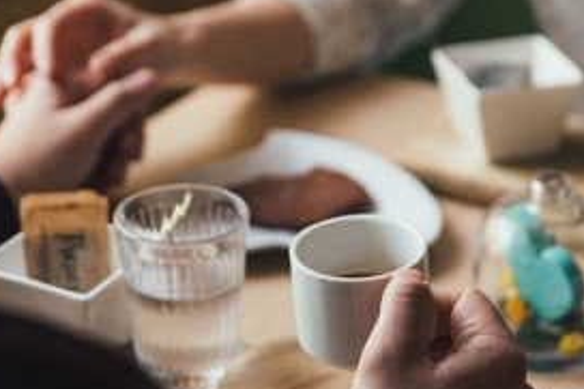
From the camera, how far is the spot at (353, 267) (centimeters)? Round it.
Approx. 119cm
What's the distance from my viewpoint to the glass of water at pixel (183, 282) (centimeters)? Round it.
Approx. 121cm
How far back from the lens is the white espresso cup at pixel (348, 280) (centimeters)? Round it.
Approx. 113cm
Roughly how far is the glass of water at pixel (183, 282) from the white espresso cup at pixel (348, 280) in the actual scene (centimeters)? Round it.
Approx. 11cm
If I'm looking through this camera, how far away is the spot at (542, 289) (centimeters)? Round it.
Approx. 127cm
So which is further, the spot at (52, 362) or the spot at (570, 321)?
The spot at (570, 321)
